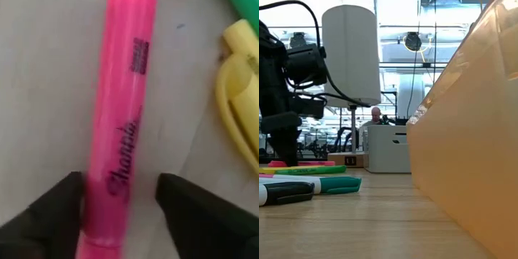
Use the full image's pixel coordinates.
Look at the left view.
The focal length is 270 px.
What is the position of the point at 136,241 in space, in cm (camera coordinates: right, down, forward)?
(0.2, 3.9, 9.4)

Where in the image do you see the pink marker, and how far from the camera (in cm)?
[119, 116], 8.5 cm

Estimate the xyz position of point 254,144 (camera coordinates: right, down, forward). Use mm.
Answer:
(43, 5, 100)

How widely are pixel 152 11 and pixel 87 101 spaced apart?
0.037m

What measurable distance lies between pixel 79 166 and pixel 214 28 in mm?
67

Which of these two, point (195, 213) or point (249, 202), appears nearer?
point (195, 213)

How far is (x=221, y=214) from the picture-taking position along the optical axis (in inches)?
2.86

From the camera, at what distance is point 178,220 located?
0.091 m

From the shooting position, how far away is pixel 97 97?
0.290ft

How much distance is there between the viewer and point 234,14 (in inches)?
3.91

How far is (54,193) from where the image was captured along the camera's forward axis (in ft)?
0.271

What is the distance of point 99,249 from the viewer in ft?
0.284

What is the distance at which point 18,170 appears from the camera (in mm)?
88

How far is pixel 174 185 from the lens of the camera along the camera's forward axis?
93 millimetres

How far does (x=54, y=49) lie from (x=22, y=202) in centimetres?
5.4
